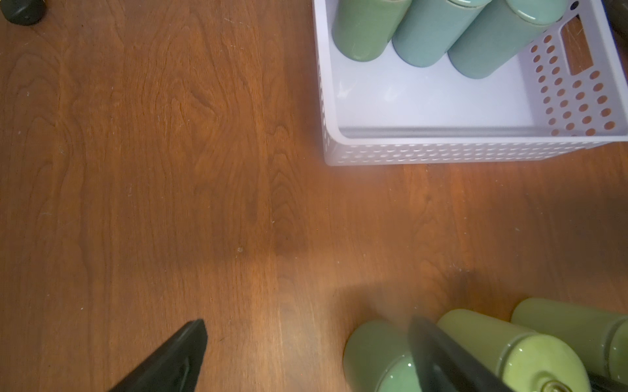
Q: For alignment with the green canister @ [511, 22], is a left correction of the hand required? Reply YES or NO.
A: NO.
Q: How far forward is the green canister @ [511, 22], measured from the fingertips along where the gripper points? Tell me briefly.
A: About 23.8 cm, forward only.
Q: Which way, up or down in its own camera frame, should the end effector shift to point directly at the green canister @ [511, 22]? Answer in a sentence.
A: Move the hand up.
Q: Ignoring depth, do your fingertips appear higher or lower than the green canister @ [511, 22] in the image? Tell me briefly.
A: In the image, the fingertips appear lower than the green canister @ [511, 22].
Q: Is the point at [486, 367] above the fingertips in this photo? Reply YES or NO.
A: NO.
